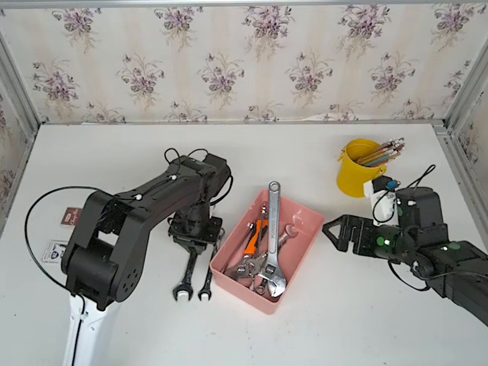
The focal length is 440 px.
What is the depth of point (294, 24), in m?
1.05
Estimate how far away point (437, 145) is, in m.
1.19
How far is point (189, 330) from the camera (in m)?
0.90
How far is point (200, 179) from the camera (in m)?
0.74
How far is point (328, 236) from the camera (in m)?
0.82
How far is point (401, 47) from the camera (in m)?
1.11
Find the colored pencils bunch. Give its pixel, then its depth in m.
(385, 153), 0.963 m
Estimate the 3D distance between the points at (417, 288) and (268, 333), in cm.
30.7
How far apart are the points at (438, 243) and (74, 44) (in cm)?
90.5
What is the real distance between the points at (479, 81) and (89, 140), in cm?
106.7
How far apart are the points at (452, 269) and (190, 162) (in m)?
0.44
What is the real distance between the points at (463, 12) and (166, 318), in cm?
96.6
